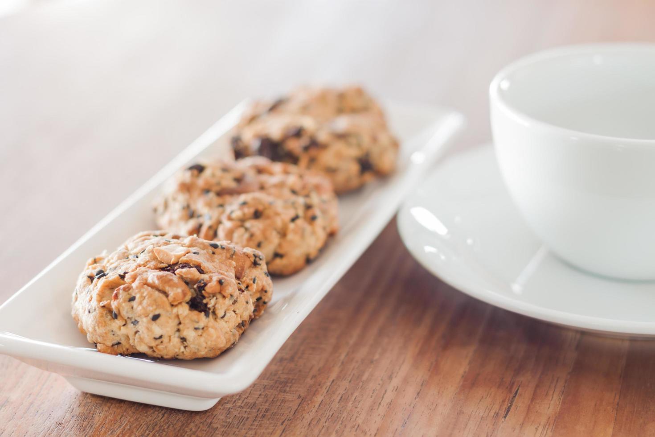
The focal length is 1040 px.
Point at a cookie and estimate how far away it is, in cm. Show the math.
Location: (170, 296)
Endpoints: (72, 306), (270, 286)
Span in the image = √((270 - 72)² + (306 - 286)²) = 199 px
Actual span ≈ 6.0 cm
Depth = focal length × actual span / span in the image = 1040 × 6.0 / 199 = 31.4 cm
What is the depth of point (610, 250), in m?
0.355
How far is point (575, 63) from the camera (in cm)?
40.5
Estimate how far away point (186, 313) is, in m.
0.310
